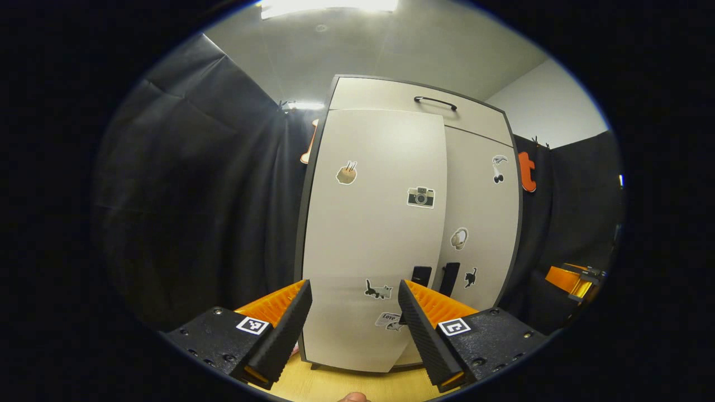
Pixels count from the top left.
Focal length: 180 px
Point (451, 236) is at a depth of 34.6 cm.
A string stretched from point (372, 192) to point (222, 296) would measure 81.7 cm.
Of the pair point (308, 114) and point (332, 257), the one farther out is point (308, 114).
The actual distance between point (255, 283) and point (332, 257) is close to 79.6 cm.
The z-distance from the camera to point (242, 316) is 6.3 cm.
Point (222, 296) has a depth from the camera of 51.6 cm.
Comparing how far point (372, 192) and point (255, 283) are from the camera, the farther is point (255, 283).
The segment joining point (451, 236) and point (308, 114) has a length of 118.6 cm.
